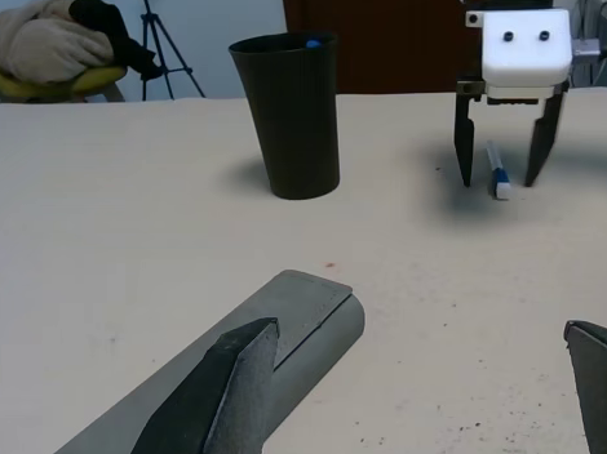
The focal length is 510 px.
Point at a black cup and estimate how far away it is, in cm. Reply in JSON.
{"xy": [288, 69], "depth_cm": 34.5}
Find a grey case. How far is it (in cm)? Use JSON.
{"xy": [319, 315], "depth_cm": 24.1}
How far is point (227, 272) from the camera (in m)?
0.33
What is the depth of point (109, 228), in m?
0.40
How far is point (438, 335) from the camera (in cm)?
26.3
